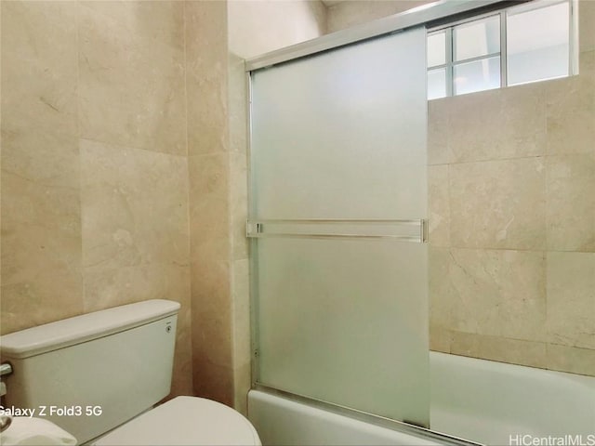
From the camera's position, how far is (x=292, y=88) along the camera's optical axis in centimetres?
136

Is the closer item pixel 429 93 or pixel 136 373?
pixel 136 373

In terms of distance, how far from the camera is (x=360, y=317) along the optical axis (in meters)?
1.22

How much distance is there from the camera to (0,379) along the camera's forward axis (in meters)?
0.86

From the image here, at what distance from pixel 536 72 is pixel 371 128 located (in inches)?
48.3

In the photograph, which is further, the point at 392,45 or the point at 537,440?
the point at 537,440

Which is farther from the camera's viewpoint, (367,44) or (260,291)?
(260,291)

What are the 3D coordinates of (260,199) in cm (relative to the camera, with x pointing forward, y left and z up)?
(145, 16, 11)

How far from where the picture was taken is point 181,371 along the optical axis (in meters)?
1.44

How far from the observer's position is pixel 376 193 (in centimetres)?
116

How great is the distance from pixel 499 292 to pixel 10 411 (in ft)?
6.56

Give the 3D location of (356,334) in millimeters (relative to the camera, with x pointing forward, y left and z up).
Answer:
(1233, -223, -420)

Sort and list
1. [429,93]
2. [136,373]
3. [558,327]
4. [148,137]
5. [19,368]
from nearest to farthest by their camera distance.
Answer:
[19,368] → [136,373] → [148,137] → [558,327] → [429,93]

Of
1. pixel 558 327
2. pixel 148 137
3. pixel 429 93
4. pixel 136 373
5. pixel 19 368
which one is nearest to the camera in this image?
pixel 19 368

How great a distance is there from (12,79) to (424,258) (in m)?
1.36

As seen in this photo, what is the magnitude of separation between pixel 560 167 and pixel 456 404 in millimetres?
1277

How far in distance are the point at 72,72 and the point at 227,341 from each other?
1.14 metres

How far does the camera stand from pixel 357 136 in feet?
3.93

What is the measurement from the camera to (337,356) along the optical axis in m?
1.28

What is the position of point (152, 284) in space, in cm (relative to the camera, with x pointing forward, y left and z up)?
(133, 59, -25)

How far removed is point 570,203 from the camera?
1.52 metres

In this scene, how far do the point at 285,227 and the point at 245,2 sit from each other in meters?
1.01

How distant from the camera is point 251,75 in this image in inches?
57.4
